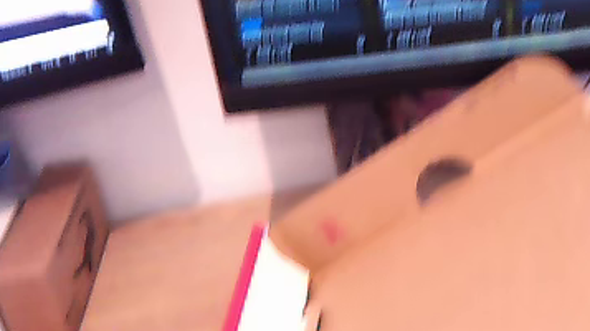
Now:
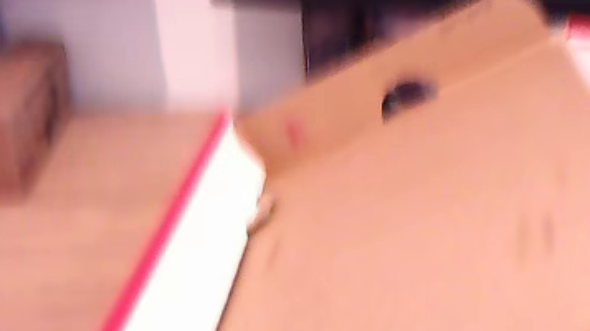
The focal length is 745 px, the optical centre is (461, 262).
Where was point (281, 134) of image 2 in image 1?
[319, 235]
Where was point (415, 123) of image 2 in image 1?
[453, 208]
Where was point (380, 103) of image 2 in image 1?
[414, 189]
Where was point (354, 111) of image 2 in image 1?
[388, 203]
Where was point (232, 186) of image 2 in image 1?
[274, 311]
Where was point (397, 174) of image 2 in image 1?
[442, 286]
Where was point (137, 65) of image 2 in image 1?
[166, 170]
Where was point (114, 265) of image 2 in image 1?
out of view
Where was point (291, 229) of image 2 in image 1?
out of view
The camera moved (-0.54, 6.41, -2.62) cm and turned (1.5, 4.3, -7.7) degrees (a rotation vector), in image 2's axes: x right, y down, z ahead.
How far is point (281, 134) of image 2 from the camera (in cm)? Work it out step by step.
Same point in image 1: (319, 235)
Lens distortion: small
Corrected for the turn = (319, 235) rotated by (-1.5, -4.3, 7.7) degrees = (264, 231)
Disparity in y = 231 − 134 = 97 px
Pixels from centre = 231 − 262 = -31 px
Depth = (focal length × move down − pixels from centre × move ahead) / disparity = (745 × 6.41 − (-31) × (-2.62)) / 97 = (4775.45 − 81.22) / 97 = 4694.23 / 97 = 48.4 cm
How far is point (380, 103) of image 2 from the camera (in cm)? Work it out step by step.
Same point in image 1: (414, 189)
Lens distortion: small
Corrected for the turn = (414, 189) rotated by (-1.5, -4.3, 7.7) degrees = (367, 199)
Disparity in y = 199 − 103 = 96 px
Pixels from centre = 199 − 262 = -63 px
Depth = (focal length × move down − pixels from centre × move ahead) / disparity = (745 × 6.41 − (-63) × (-2.62)) / 96 = (4775.45 − 165.06) / 96 = 4610.39 / 96 = 48.0 cm
